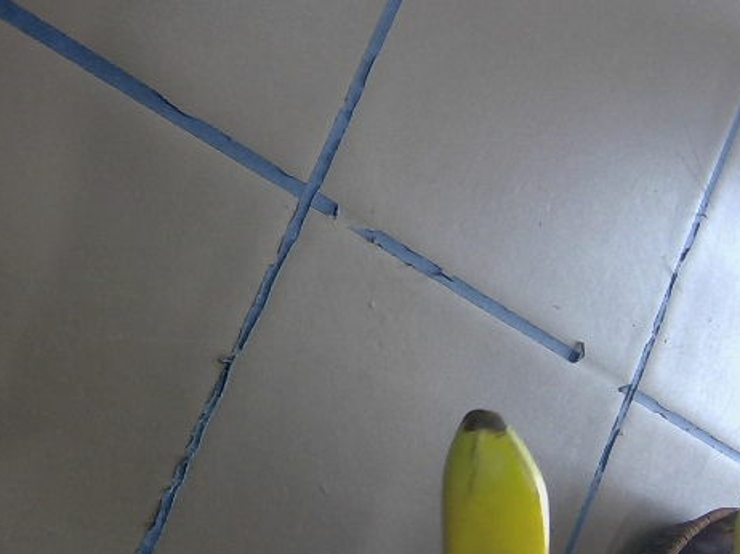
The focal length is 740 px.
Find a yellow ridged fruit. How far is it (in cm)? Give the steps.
Pixel: (495, 489)
Edge pixels: (444, 525), (548, 525)
Span in pixels = 548 − 444 = 104 px
True span ≈ 3.3 cm
Distance from the camera = focal length × true span / span in pixels = 740 × 3.3 / 104 = 23.5 cm
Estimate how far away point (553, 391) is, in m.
0.60
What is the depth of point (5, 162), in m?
0.36
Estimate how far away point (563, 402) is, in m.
0.61
